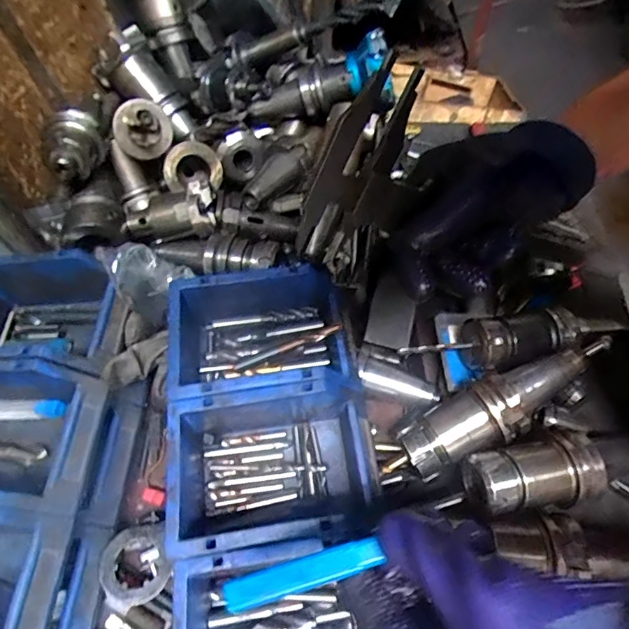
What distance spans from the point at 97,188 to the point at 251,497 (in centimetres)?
34.6

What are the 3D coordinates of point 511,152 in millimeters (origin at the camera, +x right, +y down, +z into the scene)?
(117, -97, 277)

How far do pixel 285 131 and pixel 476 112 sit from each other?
87.6 centimetres

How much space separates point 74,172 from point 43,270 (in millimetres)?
110

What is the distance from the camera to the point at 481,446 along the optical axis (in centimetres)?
38.8

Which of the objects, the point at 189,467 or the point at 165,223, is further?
the point at 165,223

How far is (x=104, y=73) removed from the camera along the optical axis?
55.2 centimetres

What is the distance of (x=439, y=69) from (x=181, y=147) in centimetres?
118.0

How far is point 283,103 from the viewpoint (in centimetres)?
56.3

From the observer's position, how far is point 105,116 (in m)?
0.58

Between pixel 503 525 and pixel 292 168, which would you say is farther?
pixel 292 168

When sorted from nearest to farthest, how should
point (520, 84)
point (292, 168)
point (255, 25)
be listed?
point (292, 168) → point (255, 25) → point (520, 84)

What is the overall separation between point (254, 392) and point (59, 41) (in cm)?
47.4

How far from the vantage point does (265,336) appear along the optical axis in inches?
16.66

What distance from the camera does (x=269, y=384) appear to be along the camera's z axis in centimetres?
35.0

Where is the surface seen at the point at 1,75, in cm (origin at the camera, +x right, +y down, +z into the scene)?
(-29.9, -22.8, 44.6)

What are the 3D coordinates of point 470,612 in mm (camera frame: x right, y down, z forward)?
(63, 119, 187)

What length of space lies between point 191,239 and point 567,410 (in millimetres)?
402

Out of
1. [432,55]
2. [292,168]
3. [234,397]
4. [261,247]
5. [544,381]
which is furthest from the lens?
[432,55]

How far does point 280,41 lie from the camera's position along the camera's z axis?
0.57 meters

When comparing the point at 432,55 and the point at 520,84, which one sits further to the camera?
the point at 520,84

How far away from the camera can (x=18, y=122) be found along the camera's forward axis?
471mm

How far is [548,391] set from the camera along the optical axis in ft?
1.29
